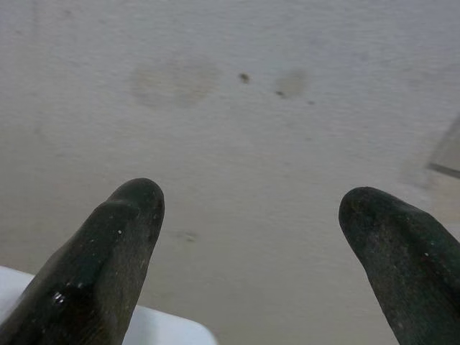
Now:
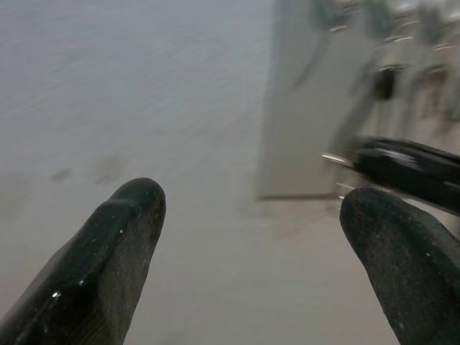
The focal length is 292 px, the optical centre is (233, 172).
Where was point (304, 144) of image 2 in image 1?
out of view
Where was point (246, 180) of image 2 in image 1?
[427, 141]
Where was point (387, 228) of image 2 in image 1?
on the gripper
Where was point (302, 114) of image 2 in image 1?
out of view
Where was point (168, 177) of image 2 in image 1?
[344, 112]
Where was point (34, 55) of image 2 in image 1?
out of view
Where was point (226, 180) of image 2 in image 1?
[404, 134]
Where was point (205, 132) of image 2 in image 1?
[407, 70]
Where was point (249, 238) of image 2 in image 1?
hidden
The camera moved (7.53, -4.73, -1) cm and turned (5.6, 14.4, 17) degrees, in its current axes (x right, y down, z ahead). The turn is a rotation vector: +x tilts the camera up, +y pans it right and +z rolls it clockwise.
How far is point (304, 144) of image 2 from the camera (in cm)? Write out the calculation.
In image 1: out of view, so can't triangulate
Depth by eye ≈ 29.4 cm
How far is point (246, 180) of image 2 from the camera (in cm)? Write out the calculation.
In image 1: (427, 141)
Lens distortion: small
Corrected for the turn = (427, 141) rotated by (-5.6, -14.4, -17) degrees = (323, 133)
Shift in x = 323 − 246 = 77 px
Pixels from centre = 323 − 233 = 90 px
Depth = (focal length × move right − pixels from centre × move ahead) ÷ shift = (292 × 7.53 − 90 × (-1)) ÷ 77 = (2198.76 − (-90)) ÷ 77 = 2288.76 ÷ 77 = 29.7 cm
